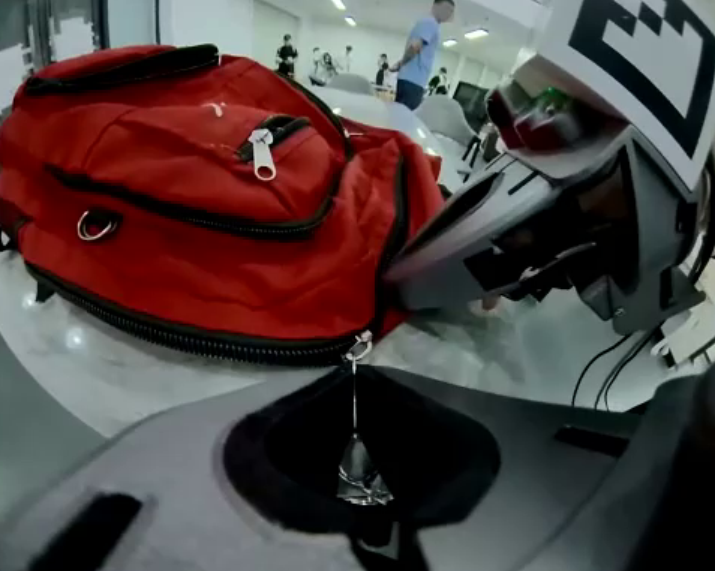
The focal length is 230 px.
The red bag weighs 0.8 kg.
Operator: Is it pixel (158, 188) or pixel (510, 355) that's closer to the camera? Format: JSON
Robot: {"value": "pixel (158, 188)"}
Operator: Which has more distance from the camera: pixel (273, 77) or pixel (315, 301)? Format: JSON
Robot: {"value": "pixel (273, 77)"}
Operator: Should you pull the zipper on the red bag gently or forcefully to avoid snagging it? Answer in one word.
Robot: Gently
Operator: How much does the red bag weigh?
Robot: 0.8 kg
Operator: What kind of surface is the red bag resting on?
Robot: A pale, shiny tabletop
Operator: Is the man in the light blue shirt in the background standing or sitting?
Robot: He is standing.
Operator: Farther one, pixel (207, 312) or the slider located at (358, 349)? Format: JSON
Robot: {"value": "slider located at (358, 349)"}
